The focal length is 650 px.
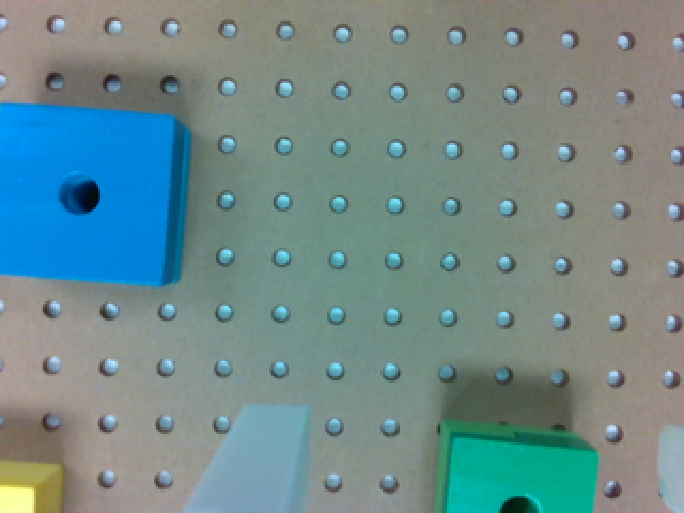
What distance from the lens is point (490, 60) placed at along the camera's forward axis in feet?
0.97

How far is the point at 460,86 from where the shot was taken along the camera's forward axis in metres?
0.30

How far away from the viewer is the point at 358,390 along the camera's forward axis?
298mm

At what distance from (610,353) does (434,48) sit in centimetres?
15.9

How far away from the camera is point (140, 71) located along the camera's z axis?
294 mm

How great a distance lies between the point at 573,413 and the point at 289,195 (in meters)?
0.16

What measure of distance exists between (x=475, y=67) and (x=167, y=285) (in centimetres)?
17.0

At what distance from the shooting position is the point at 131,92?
29.4cm

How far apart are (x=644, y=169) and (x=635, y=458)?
0.13 metres

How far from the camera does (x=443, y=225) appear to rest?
11.69 inches

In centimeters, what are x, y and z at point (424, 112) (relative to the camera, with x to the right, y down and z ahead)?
(3.6, -6.4, 29.6)

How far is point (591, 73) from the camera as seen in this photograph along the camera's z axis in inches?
11.69

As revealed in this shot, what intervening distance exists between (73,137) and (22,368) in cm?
10.9

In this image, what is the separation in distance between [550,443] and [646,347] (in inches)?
2.69

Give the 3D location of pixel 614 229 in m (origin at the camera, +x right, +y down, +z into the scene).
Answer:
(0.122, -0.011, 0.298)

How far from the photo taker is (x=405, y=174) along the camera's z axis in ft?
0.97

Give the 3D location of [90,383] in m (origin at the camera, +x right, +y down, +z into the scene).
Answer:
(-0.113, 0.058, 0.296)

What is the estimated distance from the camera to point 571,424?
30.0 centimetres
